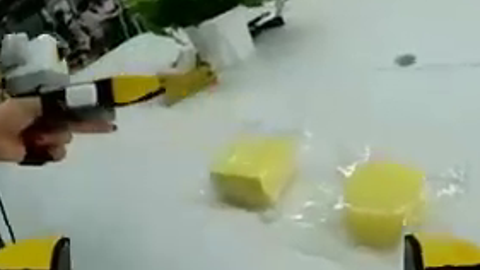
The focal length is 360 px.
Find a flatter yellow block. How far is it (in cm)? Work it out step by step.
Pixel: (255, 170)
Endpoints: (212, 173), (292, 173)
Span in the image = 292 - 212 = 80 px
True span ≈ 9.5 cm
Depth = focal length * true span / span in the image = 360 * 9.5 / 80 = 42.8 cm
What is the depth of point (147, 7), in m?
0.833
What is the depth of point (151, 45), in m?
1.579
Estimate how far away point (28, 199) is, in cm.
64.6
